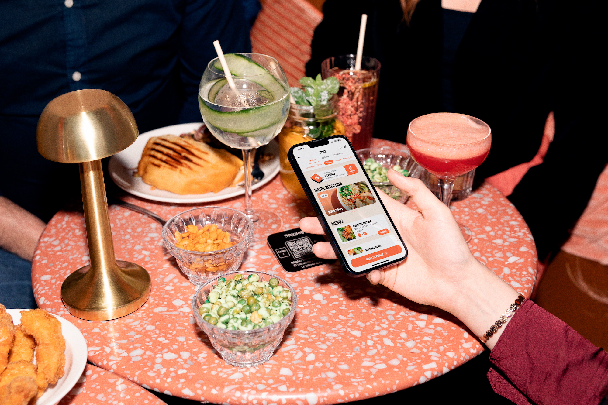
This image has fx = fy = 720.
Q: How much deeper does the white plate at pixel (x=143, y=190) sit in the image than the gold table lamp at pixel (x=85, y=147)?
A: 25.7 centimetres
Q: Judge whether the smartphone at pixel (x=346, y=204) lies more than 39 centimetres away from the camera.
A: yes
Q: I need the actual distance from the white plate at pixel (x=143, y=190) to the gold table lamp at pixel (x=85, y=147), not the on-screen one.
A: 25.9 centimetres
Q: Could you estimate how far the stemmed cocktail glass at pixel (x=245, y=115) is from the camera?
A: 77.1 centimetres
